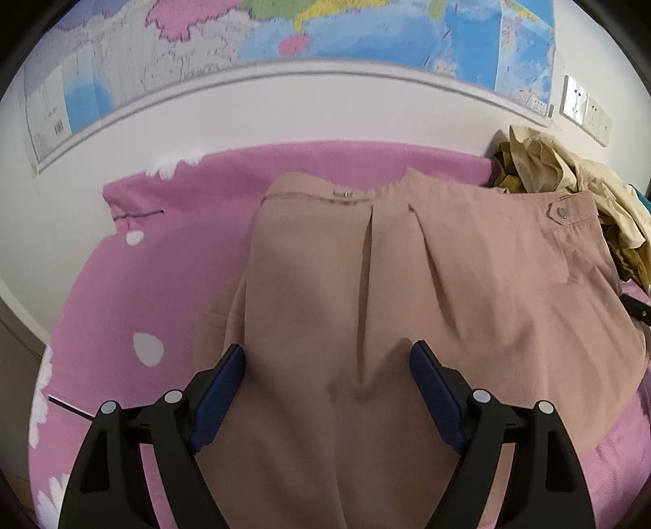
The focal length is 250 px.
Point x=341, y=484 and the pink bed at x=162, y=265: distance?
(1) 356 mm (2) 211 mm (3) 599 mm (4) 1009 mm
2
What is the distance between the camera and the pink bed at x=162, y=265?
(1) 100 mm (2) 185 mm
2
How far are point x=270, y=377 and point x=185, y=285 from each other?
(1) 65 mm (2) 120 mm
2
